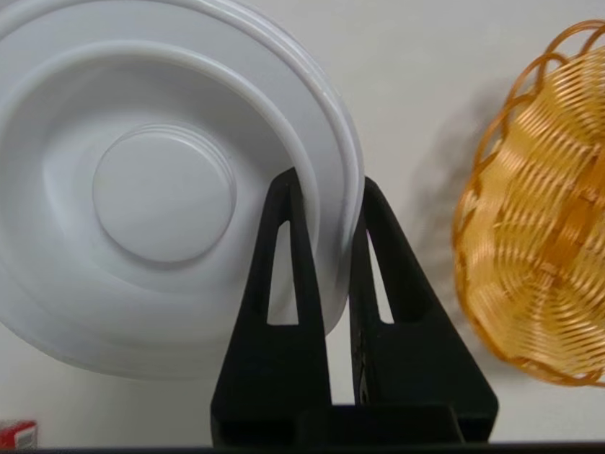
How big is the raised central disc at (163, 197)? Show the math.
Real span: about 5.6 cm
Edges: (163, 123), (163, 265)
Span in pixels = 265 - 123 = 142 px
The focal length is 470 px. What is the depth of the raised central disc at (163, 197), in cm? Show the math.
Depth = focal length * real span / span in pixels = 470 * 5.6 / 142 = 18.5 cm
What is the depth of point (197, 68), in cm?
14.9
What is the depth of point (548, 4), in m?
0.290
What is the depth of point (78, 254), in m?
0.188
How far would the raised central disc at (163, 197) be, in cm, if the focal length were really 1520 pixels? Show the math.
Depth = focal length * real span / span in pixels = 1520 * 5.6 / 142 = 59.9 cm
